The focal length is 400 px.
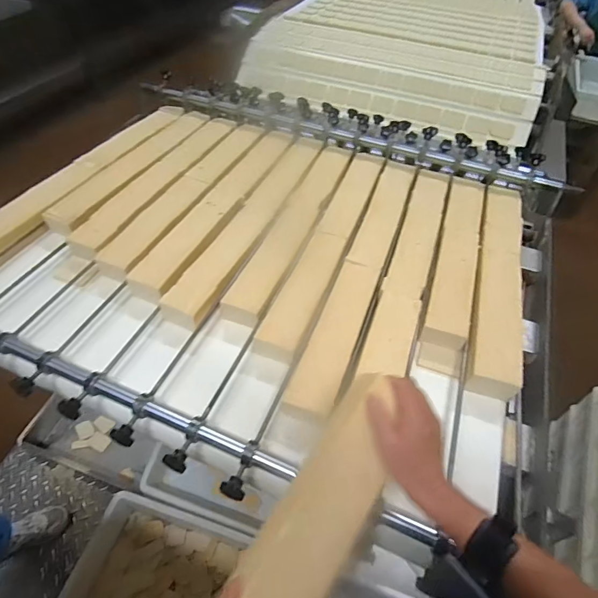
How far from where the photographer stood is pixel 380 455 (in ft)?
1.500

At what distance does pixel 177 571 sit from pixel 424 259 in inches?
46.55

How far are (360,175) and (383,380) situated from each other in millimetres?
676

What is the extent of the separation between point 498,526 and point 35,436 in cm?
163.9

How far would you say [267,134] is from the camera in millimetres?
1133

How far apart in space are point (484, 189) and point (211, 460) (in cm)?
88.8

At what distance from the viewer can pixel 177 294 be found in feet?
2.487

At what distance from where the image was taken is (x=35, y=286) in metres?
0.814

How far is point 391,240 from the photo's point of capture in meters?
0.870

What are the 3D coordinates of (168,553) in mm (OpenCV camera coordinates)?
(-407, 793, 1253)

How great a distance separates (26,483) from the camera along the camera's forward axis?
1.421 meters

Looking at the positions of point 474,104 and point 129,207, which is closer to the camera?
point 129,207

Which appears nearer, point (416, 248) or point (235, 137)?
point (416, 248)

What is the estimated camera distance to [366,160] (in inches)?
42.35

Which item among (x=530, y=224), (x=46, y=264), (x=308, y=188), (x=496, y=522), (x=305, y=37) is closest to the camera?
(x=496, y=522)

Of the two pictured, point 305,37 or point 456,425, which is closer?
point 456,425

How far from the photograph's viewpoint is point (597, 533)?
1036mm

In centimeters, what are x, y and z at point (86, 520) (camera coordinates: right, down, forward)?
(-71.3, 74.4, 134.8)

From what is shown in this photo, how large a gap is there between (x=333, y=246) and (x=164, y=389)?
1.424ft

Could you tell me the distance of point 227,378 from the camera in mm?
668

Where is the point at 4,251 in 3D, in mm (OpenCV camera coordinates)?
(-626, -101, 855)

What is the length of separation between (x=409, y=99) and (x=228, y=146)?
0.771 m

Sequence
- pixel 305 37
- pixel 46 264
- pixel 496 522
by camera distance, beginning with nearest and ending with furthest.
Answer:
pixel 496 522
pixel 46 264
pixel 305 37
